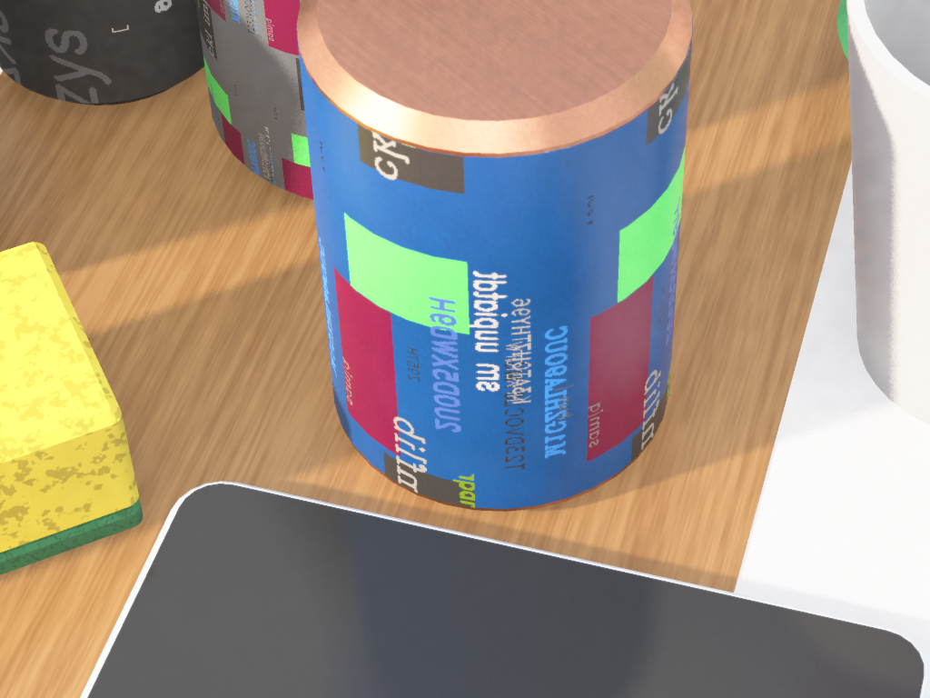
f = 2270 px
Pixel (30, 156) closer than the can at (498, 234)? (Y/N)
N
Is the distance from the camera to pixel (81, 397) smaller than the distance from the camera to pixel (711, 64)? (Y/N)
Y
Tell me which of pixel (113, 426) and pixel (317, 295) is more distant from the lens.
Pixel (317, 295)
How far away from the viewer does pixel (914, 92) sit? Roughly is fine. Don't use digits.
Seventeen inches
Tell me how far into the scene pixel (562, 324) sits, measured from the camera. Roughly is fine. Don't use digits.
Seventeen inches
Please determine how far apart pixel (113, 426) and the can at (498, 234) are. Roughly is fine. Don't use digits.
Four inches
